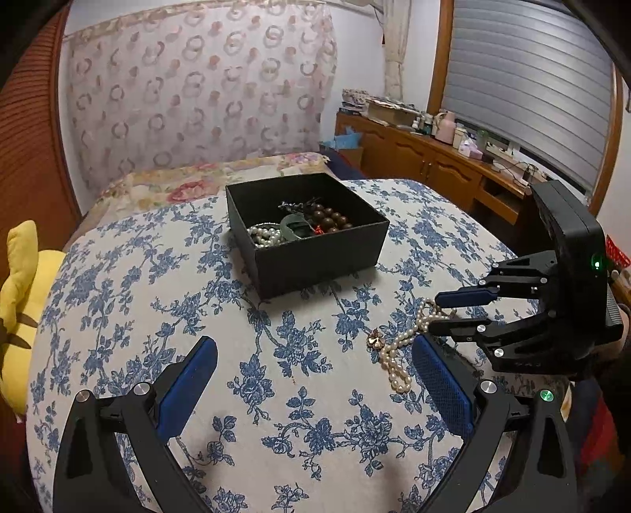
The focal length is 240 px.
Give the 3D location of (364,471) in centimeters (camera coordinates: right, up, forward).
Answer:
(3.1, -12.7, 11.0)

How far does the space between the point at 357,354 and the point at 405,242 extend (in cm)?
17.5

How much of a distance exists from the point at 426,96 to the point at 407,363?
2.180 m

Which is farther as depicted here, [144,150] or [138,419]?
[144,150]

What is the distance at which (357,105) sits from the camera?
69.96 inches

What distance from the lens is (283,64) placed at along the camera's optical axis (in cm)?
145.5

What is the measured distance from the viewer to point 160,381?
6.9cm

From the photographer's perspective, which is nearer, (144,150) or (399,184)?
(399,184)

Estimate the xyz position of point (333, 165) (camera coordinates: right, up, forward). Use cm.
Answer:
(10.1, 58.8, 129.2)

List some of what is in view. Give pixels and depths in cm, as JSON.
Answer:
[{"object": "floral tabletop", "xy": [118, 284], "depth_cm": 19.6}]

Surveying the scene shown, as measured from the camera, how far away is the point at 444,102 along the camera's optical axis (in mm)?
1417

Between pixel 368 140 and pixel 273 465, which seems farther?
pixel 368 140

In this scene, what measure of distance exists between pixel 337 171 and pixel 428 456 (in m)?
1.311

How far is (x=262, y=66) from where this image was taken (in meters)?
1.410

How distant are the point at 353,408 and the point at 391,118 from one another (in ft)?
6.150

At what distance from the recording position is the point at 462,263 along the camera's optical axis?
0.910 ft

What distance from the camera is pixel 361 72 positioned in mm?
1737

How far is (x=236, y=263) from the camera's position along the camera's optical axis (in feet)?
0.779
